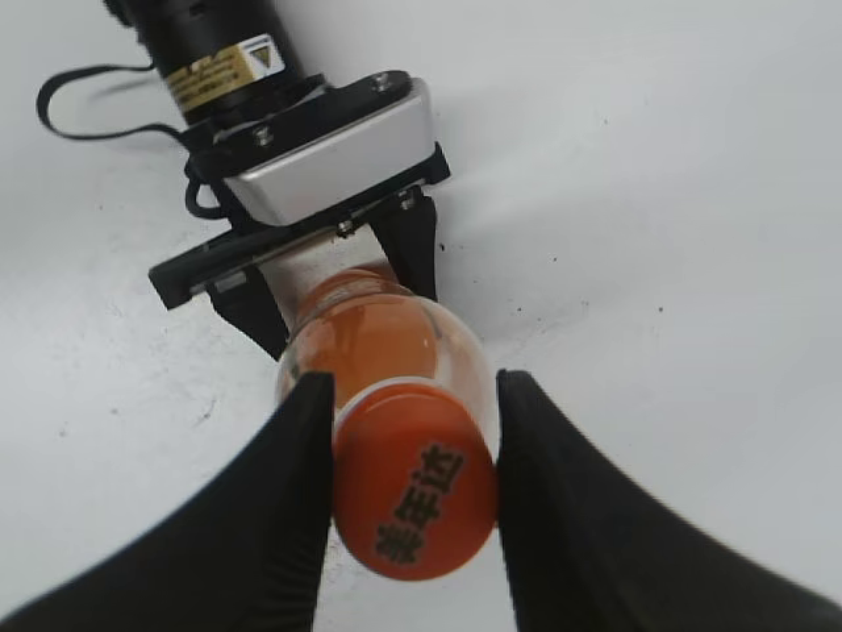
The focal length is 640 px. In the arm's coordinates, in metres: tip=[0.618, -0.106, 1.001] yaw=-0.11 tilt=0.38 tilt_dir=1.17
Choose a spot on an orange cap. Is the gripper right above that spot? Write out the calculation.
Orange cap: at (415, 494)
Where the gripper would land: (418, 426)
Offset right in the image ≈ -0.002 m
Offset up in the image ≈ -0.008 m
Image right, in the arm's axes = (cos(yaw), sin(yaw)) = (cos(-0.11), sin(-0.11)) = (0.994, -0.110)
Image up, in the arm's axes = (-sin(yaw), cos(yaw)) = (0.110, 0.994)
Move = offset right × image right + offset up × image up = -0.002 × (0.994, -0.110) + (-0.008) × (0.110, 0.994) = (-0.003, -0.008) m
Target = tip + move = (0.618, -0.106) + (-0.003, -0.008) = (0.615, -0.114) m
Distance to move = √((-0.003)² + (-0.008)²) = 0.009 m
Lined up (within 0.02 m)? 0.009 < 0.02, so yes
